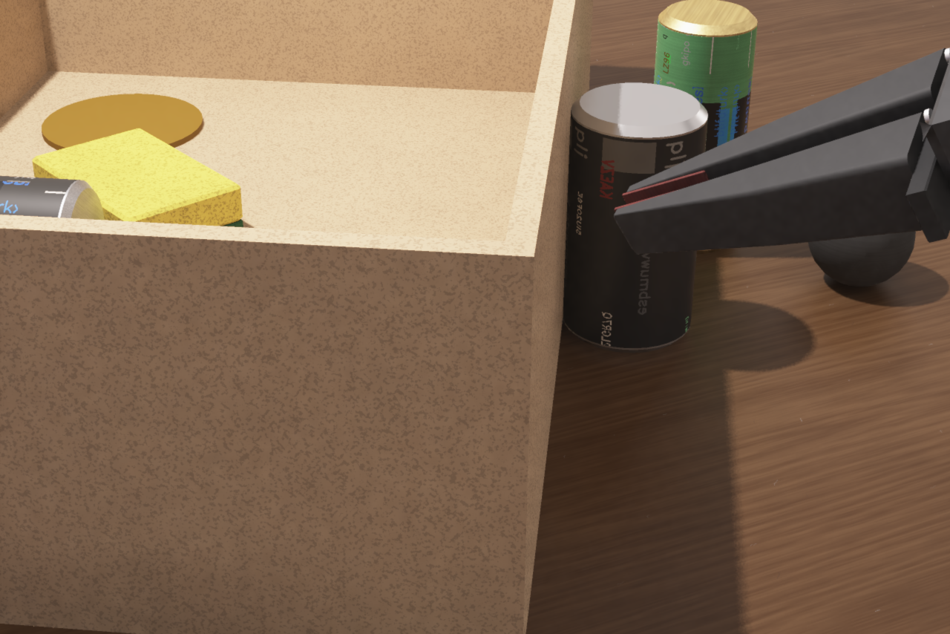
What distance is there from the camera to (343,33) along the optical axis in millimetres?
1099

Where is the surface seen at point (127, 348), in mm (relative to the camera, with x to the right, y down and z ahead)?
(-119, 11, 541)

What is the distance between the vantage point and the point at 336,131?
3.411 feet

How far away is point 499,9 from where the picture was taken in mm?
1079

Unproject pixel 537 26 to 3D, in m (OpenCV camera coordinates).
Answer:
(0.043, -0.200, 1.082)

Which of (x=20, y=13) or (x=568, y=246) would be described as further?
(x=20, y=13)

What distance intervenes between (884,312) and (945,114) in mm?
422

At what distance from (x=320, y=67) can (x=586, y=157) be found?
409mm

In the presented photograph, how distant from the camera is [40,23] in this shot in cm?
111.8

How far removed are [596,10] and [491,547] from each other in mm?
794

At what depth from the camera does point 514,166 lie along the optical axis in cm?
99.1

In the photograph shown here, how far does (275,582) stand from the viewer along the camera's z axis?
1.914 feet

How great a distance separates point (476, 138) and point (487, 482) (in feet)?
1.67

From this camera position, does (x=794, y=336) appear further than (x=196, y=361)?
Yes

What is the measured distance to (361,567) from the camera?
0.58 metres

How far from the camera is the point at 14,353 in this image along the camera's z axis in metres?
0.55

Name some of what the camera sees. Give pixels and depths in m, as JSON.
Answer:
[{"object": "coaster", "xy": [121, 117], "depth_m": 1.048}]

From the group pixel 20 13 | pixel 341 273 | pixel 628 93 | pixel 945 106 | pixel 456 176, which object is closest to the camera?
pixel 945 106
